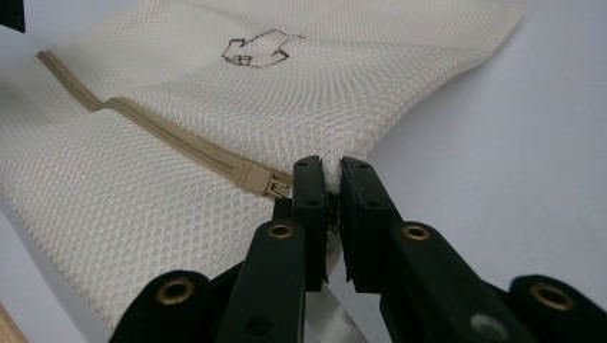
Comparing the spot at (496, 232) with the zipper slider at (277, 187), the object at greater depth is the spot at (496, 232).
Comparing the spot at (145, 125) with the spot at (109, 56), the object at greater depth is the spot at (109, 56).
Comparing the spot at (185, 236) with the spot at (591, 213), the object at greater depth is the spot at (591, 213).
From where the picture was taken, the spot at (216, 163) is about 14.1 centimeters away.
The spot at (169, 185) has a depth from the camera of 13.7 centimeters.
